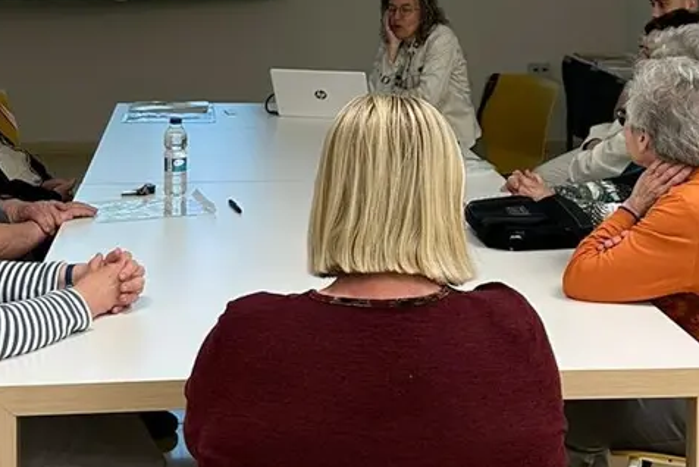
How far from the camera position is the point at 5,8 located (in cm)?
795

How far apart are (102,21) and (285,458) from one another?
6.74 metres

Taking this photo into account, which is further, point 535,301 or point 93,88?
point 93,88

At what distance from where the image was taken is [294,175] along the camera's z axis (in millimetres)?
3814

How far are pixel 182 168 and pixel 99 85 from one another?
4990 millimetres

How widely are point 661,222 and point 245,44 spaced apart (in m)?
6.04

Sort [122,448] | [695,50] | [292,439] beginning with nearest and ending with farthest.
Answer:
[292,439]
[122,448]
[695,50]

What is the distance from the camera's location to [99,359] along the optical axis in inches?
83.9

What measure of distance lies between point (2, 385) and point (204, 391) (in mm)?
448

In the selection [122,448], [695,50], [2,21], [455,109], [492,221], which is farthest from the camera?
[2,21]

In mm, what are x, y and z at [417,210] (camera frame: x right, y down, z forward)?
(91, -31, 1819)

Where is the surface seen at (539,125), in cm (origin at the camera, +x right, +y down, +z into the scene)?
(77, -44, 549)

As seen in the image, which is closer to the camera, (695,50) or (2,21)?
(695,50)

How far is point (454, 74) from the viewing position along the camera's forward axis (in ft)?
17.5

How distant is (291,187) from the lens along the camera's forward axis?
11.9 ft

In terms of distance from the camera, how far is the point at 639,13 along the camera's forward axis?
26.7ft

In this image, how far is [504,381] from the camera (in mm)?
1681

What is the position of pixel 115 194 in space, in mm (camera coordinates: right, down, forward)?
(-598, -99, 3470)

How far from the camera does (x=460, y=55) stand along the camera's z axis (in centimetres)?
542

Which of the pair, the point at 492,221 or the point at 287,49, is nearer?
the point at 492,221

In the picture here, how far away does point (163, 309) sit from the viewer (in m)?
2.40

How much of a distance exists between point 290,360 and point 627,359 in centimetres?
74

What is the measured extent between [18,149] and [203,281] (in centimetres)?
210
